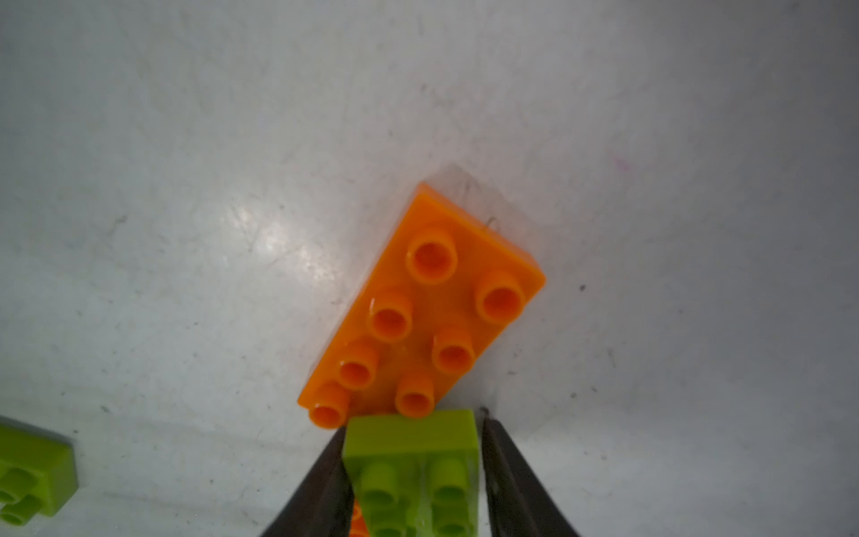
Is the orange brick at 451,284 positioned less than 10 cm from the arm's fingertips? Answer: Yes.
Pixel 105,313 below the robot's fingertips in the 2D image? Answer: No.
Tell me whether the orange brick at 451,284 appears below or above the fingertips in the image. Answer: Above.
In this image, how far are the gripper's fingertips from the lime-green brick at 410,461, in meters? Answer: ~0.021 m.
